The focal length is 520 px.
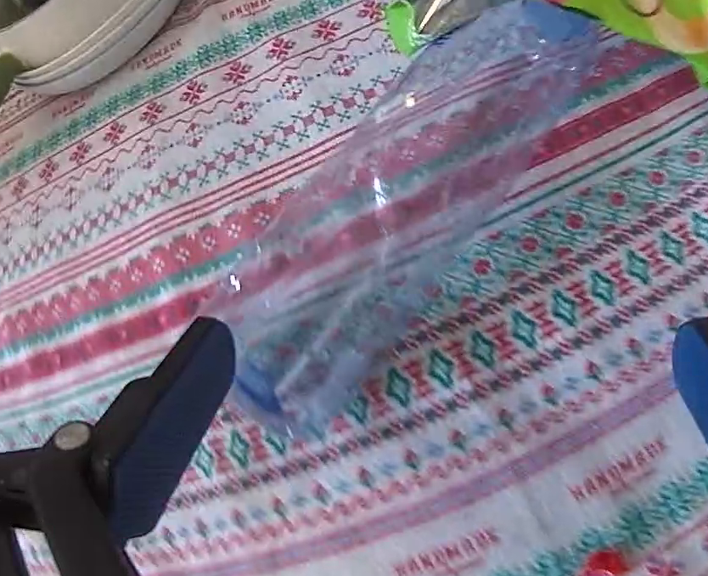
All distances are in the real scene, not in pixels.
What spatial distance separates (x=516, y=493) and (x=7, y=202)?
0.33 meters

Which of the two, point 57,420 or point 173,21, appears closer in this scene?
point 57,420

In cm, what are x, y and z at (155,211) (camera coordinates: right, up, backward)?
(-10.2, 3.4, -25.2)

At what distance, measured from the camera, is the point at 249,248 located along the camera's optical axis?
233 mm

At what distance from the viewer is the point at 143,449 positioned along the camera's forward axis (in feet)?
0.27

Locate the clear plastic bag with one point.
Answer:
(390, 186)

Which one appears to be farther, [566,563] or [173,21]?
[173,21]

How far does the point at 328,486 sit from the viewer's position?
0.19 metres

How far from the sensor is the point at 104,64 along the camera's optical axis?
27.9cm

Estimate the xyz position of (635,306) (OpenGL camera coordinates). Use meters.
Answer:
(0.108, -0.011, -0.183)

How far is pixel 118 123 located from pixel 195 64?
0.06m

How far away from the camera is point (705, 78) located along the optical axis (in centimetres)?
17.8

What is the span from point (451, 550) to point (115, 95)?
12.03 inches

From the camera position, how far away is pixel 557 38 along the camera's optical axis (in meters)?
0.22

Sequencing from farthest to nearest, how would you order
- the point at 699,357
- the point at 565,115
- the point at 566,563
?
the point at 565,115, the point at 566,563, the point at 699,357

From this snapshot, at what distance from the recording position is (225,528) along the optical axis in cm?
19.6

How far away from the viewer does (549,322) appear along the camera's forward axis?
7.53 inches

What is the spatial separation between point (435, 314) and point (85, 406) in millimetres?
174
